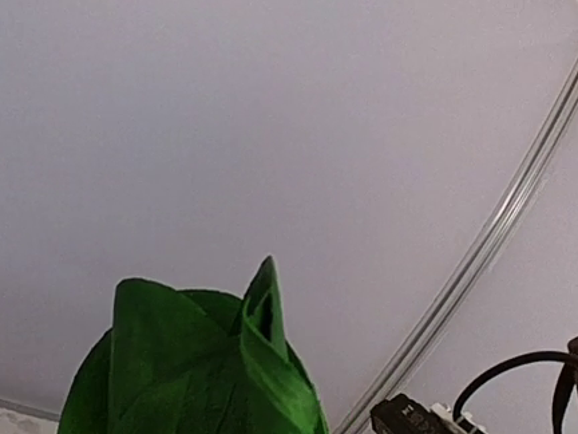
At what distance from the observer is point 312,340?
63.5 centimetres

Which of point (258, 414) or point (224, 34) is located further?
point (224, 34)

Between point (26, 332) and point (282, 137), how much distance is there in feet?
1.195

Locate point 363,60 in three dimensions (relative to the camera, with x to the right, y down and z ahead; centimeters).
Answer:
(8.7, -18.2, 50.3)

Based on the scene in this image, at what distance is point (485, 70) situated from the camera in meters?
0.593

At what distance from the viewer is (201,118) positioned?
0.446 m

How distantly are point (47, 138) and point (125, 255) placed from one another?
150 millimetres

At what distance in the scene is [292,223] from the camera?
543 mm

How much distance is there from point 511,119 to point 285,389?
70.2 centimetres

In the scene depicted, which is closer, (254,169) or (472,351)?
(254,169)

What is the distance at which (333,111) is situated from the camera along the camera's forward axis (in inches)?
20.13

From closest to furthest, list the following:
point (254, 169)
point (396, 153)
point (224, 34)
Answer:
point (224, 34)
point (254, 169)
point (396, 153)

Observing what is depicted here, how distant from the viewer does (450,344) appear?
2.307 ft

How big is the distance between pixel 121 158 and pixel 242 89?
0.143 m

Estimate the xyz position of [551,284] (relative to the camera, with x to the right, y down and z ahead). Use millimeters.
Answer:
(406, 99, 611)

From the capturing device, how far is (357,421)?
73.9 cm

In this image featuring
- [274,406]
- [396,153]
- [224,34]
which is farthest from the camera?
[396,153]

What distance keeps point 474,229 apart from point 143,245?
0.523m

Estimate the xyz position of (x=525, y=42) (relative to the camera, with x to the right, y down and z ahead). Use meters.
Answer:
(0.371, -0.277, 0.611)

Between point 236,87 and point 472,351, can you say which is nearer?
point 236,87

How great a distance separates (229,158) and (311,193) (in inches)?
4.50

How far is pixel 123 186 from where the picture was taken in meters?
0.436

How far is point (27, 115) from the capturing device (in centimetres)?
36.6
